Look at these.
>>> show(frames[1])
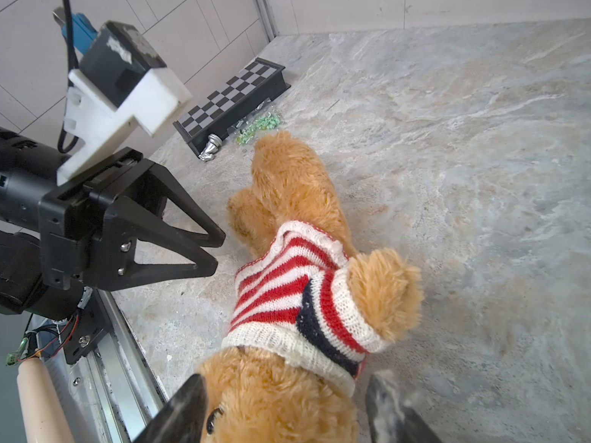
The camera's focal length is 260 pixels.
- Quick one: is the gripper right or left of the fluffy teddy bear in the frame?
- left
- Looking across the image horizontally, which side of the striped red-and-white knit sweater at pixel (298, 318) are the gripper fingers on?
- left
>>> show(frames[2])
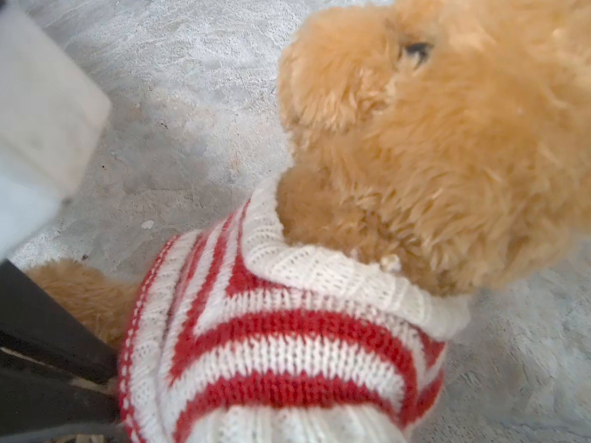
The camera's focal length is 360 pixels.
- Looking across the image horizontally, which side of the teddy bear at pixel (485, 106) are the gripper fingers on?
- left
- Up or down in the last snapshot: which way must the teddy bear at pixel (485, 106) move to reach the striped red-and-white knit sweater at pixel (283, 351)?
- down
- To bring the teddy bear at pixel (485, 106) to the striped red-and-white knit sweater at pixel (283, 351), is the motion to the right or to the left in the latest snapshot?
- left
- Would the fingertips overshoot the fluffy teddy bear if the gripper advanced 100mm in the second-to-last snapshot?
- yep
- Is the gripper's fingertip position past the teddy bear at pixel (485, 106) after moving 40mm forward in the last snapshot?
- yep
